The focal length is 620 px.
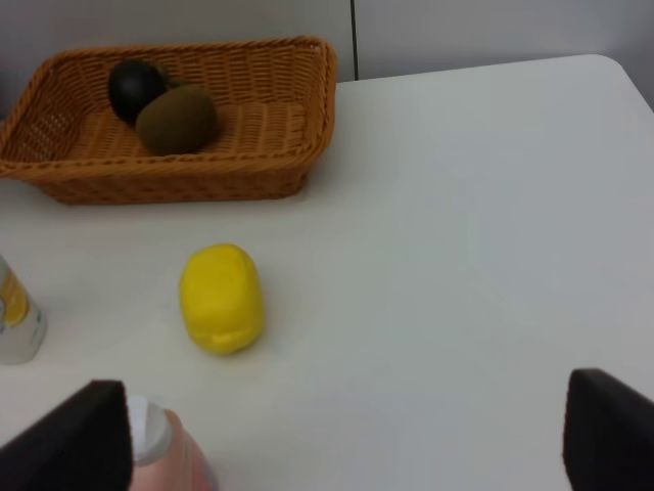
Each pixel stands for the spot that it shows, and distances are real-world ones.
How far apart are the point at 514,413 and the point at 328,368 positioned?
0.12m

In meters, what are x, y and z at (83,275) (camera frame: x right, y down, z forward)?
(-0.199, 0.024, 0.508)

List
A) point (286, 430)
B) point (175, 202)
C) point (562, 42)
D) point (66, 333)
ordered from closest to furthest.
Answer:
point (286, 430) < point (66, 333) < point (175, 202) < point (562, 42)

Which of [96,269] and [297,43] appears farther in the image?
[297,43]

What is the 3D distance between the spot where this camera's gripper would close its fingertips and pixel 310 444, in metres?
0.29

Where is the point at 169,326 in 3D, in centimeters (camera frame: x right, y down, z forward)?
(-12.0, 6.0, 46.8)

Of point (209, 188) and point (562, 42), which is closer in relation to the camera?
point (209, 188)

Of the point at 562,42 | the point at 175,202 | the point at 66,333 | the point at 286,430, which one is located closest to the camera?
the point at 286,430

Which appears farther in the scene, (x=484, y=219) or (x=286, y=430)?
(x=484, y=219)

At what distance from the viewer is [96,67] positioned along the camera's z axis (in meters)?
0.63

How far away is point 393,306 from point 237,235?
0.492 ft

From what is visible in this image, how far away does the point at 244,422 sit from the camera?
0.41 m

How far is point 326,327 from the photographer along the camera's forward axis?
0.46m

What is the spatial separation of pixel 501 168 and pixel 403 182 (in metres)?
0.09

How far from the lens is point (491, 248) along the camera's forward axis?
1.615 ft

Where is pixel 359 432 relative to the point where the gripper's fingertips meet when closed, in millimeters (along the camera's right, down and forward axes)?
(17, 89, 280)

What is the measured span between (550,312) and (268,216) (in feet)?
0.79

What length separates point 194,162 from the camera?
1.628 ft

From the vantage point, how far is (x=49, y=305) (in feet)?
1.61

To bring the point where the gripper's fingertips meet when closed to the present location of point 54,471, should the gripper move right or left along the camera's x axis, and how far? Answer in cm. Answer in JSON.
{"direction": "left", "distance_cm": 4.3}

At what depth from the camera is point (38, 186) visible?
53.7 centimetres

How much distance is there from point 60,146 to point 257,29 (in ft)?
0.75

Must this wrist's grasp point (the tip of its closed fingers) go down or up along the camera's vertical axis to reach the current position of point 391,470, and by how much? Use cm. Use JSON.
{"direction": "down", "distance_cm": 10.7}

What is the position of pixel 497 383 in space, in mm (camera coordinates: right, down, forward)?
(111, 91, 416)

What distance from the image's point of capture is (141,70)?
582 mm

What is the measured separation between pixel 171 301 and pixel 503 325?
0.25 meters

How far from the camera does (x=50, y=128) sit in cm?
59.4
